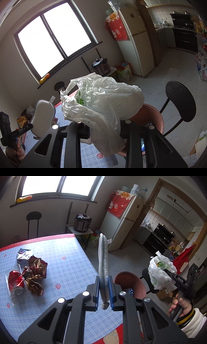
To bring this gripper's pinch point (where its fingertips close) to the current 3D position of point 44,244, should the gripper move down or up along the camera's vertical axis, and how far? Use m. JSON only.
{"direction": "up", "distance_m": 0.125}

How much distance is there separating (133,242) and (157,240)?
3.185ft

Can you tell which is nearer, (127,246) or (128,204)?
(128,204)

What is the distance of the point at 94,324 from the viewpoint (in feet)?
0.733

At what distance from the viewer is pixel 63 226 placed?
1261 millimetres

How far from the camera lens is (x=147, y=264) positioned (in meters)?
2.277

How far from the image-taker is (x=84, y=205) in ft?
3.979

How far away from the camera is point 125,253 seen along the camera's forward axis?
2.129 m

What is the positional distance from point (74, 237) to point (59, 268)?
296 mm

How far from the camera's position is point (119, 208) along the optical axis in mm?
1271

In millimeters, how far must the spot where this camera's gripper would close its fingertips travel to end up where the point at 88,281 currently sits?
240

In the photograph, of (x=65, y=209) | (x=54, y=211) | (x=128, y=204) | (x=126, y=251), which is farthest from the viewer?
(x=126, y=251)

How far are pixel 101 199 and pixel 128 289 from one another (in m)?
1.652

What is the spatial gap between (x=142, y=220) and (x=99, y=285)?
2153 millimetres

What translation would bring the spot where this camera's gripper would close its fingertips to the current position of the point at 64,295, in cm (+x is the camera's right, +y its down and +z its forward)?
(-15.3, 10.9, 13.3)

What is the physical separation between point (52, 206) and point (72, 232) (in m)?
0.577

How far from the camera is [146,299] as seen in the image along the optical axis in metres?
0.063

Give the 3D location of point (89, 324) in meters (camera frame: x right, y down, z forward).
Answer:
(-0.052, 0.241, 0.218)

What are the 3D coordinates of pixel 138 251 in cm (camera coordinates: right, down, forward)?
(125.0, -27.3, 263.4)

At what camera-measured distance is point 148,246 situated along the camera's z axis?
286.4 centimetres

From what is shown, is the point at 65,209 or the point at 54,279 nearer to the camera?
the point at 54,279

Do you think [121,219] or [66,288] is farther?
[121,219]

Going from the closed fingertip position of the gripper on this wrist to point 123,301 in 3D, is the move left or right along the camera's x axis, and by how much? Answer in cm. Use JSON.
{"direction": "right", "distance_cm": 1.9}

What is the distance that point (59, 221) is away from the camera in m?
1.125

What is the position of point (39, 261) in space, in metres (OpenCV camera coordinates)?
(-0.267, 0.008, 0.252)

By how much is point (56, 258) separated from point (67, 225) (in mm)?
1159

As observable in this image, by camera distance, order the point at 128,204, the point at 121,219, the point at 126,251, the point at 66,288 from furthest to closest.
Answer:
the point at 126,251 → the point at 121,219 → the point at 128,204 → the point at 66,288
